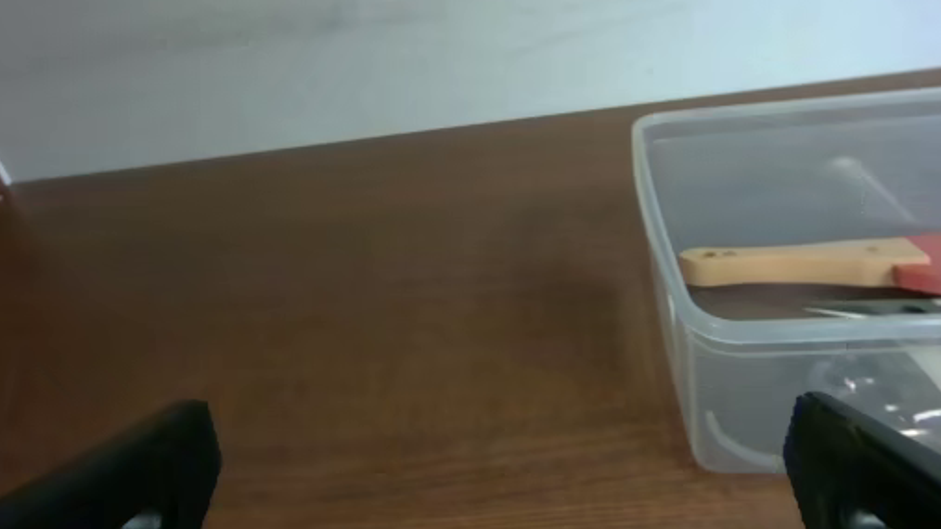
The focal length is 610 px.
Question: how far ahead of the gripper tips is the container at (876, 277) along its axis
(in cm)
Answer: roughly 21.0 cm

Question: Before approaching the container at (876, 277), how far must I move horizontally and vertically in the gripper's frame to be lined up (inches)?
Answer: right 8.0 in / down 4.1 in

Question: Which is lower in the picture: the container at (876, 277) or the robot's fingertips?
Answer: the robot's fingertips

